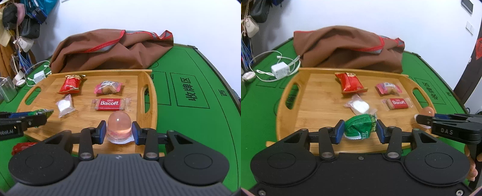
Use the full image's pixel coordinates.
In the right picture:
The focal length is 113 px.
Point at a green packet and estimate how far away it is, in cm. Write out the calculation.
Position in the image: (360, 128)
Edges: (360, 114), (360, 139)
Size in the image = 139 - 114 = 25 px
Physical size ≈ 3.4 cm
Depth = focal length × physical size / size in the image = 113 × 3.4 / 25 = 15.4 cm
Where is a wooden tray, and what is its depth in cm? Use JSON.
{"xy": [319, 96], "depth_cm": 25.2}
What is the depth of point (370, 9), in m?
0.579
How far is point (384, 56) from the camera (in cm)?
34.3
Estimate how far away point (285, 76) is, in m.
0.301
